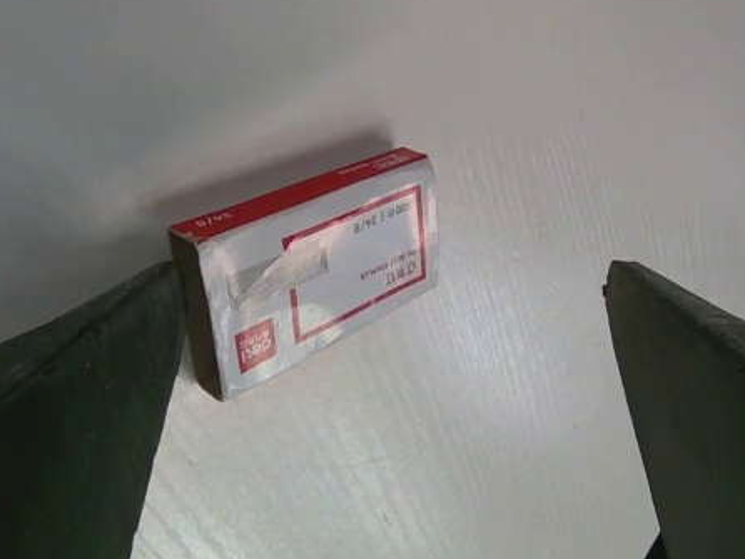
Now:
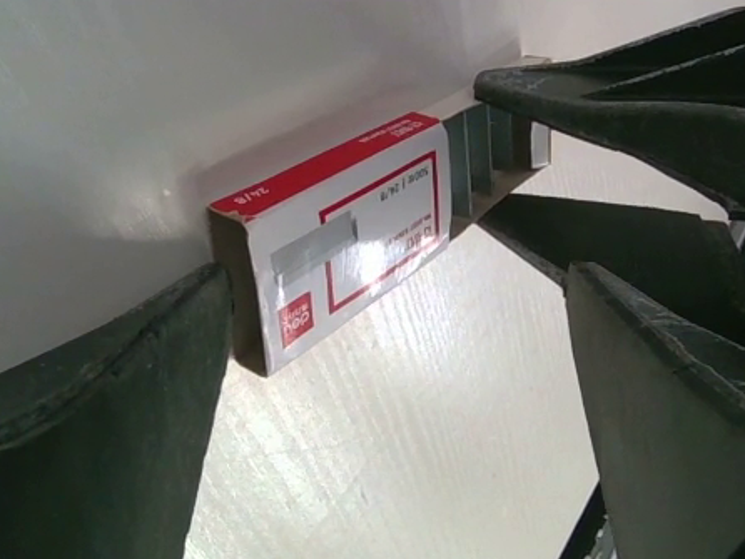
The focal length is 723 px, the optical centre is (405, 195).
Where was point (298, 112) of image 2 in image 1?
[312, 145]
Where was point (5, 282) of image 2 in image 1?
[33, 291]
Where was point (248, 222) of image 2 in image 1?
moved
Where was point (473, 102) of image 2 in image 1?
moved
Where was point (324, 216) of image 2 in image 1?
moved
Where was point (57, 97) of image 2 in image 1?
[82, 131]
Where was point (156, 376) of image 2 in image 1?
on the gripper
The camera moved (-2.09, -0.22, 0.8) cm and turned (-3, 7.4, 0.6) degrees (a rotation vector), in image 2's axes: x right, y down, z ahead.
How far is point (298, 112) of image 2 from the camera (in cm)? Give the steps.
Match in image 1: (312, 145)
Lens distortion: small
With the camera's turn undone = (312, 145) rotated by (3, -7.4, -0.6) degrees = (213, 106)
Parallax in x = 213 - 298 = -85 px
Pixels from centre = 213 - 405 = -192 px
Depth = (focal length * move right - pixels from centre * move ahead) / parallax = (723 * (-2.09) - (-192) * 0.8) / (-85) = (-1511.07 - (-153.6)) / (-85) = -1357.47 / (-85) = 16.0 cm
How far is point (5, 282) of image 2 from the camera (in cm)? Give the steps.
Match in image 1: (33, 291)
Lens distortion: small
With the camera's turn undone = (33, 291) rotated by (3, -7.4, -0.6) degrees = (-91, 263)
Parallax in x = -91 - 5 = -96 px
Pixels from centre = -91 - 405 = -496 px
Depth = (focal length * move right - pixels from centre * move ahead) / parallax = (723 * (-2.09) - (-496) * 0.8) / (-96) = (-1511.07 - (-396.8)) / (-96) = -1114.27 / (-96) = 11.6 cm
